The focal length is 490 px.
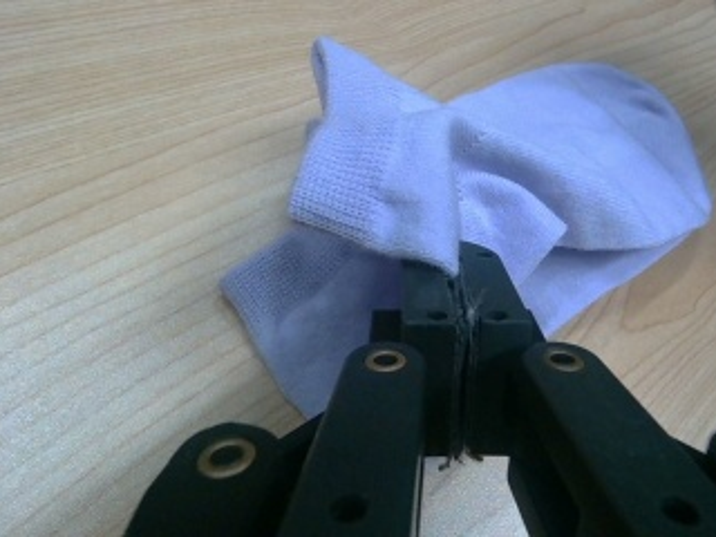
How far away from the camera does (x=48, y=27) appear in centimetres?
16.4

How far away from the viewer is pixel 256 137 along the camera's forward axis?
15.9 cm

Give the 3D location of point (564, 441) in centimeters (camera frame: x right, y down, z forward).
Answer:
(2.5, 2.1, 5.6)

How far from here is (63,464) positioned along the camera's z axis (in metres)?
0.105

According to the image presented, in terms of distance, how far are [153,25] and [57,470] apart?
14.5 centimetres

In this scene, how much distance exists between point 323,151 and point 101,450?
79mm

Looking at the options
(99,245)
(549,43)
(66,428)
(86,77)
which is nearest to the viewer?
(66,428)

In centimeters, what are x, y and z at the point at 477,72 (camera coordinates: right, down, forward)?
(5.1, -8.3, 20.2)

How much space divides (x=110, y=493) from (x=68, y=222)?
0.069 m

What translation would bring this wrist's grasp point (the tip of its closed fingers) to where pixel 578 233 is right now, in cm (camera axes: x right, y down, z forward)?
(3.7, -1.6, 0.8)

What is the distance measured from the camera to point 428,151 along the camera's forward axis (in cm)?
10.2

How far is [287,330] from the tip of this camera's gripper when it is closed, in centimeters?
3.6

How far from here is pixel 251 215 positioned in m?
0.144

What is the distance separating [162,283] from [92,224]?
25 mm

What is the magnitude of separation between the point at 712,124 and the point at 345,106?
0.215 meters

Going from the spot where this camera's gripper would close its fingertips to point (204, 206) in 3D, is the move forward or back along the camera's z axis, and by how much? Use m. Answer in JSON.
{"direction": "forward", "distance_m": 0.030}

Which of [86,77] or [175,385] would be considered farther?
[86,77]

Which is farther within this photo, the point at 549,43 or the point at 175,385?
the point at 549,43

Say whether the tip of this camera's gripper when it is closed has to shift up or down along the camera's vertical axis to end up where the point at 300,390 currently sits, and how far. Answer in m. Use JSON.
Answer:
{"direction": "down", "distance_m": 0.019}

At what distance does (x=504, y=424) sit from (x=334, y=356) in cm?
4.5

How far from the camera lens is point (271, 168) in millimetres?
154

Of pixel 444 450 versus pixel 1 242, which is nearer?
pixel 444 450

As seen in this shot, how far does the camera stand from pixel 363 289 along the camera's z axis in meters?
0.108

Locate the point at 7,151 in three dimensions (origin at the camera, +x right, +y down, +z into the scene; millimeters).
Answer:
(-94, -32, 139)

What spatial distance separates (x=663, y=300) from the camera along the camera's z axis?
15.9cm

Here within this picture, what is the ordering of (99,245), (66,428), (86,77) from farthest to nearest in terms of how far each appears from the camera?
(86,77) → (99,245) → (66,428)

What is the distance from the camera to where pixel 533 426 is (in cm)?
6.6
